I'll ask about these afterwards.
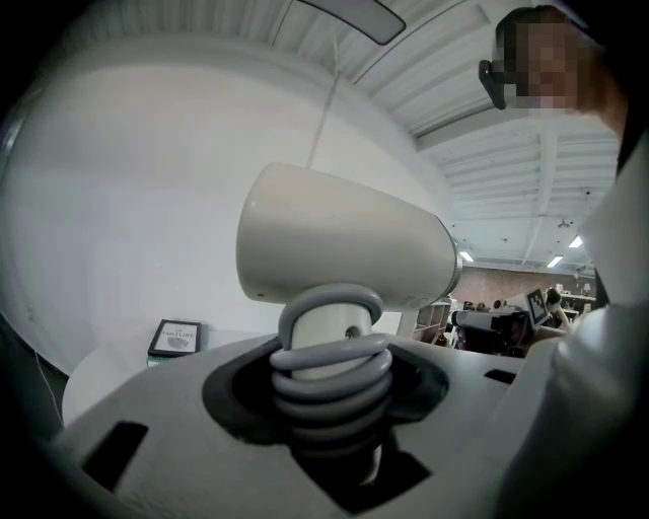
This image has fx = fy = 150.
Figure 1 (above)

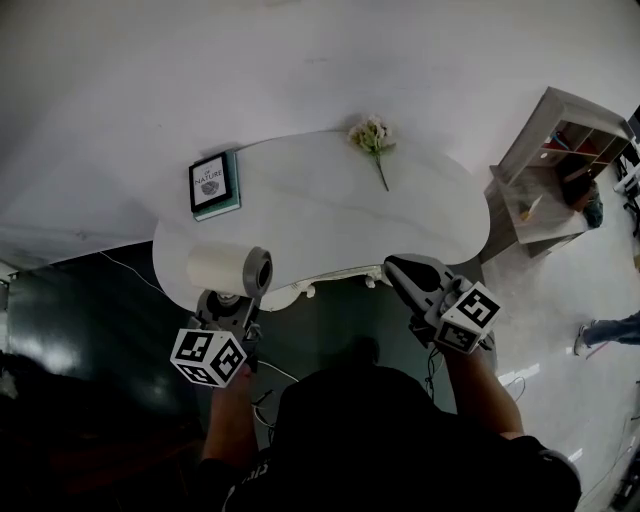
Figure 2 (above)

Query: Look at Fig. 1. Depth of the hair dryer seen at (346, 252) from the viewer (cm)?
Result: 8.0 centimetres.
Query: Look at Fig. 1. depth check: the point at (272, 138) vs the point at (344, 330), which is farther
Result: The point at (272, 138).
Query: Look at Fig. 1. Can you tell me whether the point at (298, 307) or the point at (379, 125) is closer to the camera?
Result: The point at (298, 307).
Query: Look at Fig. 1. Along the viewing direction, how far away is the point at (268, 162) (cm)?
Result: 62.8 centimetres.
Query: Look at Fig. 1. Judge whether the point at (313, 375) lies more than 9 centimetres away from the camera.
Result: No.
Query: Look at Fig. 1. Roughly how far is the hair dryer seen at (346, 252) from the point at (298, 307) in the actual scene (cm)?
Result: 3.8 centimetres.
